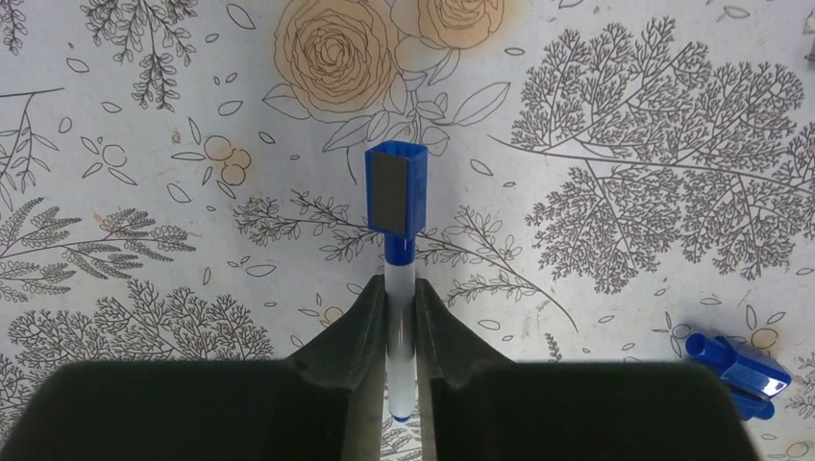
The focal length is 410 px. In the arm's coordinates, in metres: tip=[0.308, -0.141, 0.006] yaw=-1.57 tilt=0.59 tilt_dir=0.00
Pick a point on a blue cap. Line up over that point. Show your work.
Blue cap: at (756, 378)
Going straight down, the gripper lands at: (403, 286)
Offset right in the image: about 0.126 m
Offset up in the image: about -0.030 m
Image right, in the arm's axes = (cos(yaw), sin(yaw)) = (cos(-1.57), sin(-1.57)) = (0.001, -1.000)
Image up, in the arm's axes = (-sin(yaw), cos(yaw)) = (1.000, 0.001)
Move = offset right * image right + offset up * image up = 0.126 * (0.001, -1.000) + (-0.030) * (1.000, 0.001) = (-0.030, -0.126) m
Goal = tip + move = (0.308, -0.141) + (-0.030, -0.126) = (0.278, -0.267) m
Distance to move = sqrt((-0.030)^2 + (-0.126)^2) = 0.130 m
Lined up before moving (within 0.02 m)? 0.130 >= 0.02, so no
